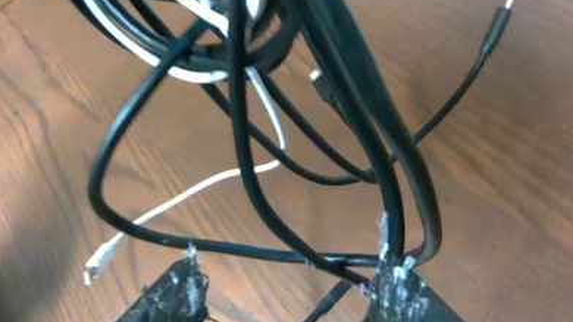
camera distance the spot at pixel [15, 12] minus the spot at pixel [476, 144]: 39 centimetres
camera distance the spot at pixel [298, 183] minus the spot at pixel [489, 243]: 8 centimetres
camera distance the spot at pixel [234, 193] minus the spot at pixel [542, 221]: 10 centimetres
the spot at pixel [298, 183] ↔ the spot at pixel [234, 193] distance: 6 centimetres
